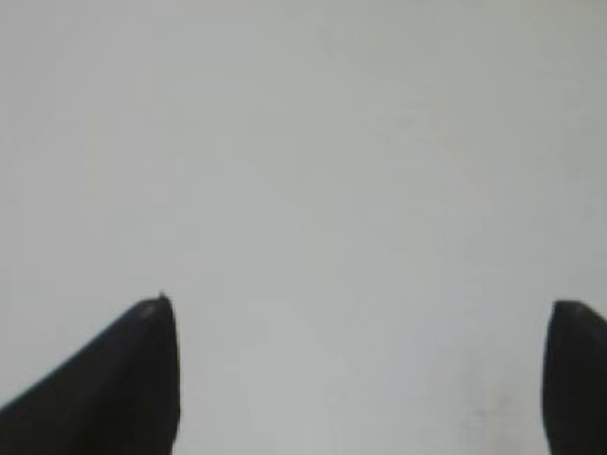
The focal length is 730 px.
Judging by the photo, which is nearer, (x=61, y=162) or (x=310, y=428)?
(x=310, y=428)

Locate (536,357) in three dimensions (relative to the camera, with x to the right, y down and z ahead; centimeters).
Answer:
(10.4, 5.8, 32.9)

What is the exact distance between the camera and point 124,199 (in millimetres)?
393

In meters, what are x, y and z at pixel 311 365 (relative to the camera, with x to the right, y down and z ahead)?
(0.004, 0.061, 0.334)

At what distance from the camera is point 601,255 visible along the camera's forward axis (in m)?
0.355

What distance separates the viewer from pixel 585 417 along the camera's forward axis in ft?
0.335

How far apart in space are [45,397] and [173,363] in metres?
0.032

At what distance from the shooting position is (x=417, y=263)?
360mm

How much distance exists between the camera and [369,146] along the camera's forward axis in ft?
1.328

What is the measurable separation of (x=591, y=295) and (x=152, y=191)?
0.228m

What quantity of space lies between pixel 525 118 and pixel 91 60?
0.878 feet

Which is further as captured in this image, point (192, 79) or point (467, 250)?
point (192, 79)

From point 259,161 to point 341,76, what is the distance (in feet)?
0.264

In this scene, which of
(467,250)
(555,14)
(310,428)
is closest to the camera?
(310,428)

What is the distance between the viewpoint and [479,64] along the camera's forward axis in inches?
17.23

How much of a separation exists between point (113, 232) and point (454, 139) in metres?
0.190

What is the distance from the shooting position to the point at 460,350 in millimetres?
333

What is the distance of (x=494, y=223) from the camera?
1.214ft

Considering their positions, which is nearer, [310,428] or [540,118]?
[310,428]

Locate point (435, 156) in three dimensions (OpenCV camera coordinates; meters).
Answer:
(0.072, -0.039, 0.397)

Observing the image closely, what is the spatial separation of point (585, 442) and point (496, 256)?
0.262 metres

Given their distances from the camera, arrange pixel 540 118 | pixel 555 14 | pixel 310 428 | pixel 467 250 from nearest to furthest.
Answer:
pixel 310 428, pixel 467 250, pixel 540 118, pixel 555 14

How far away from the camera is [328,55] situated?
0.450 meters
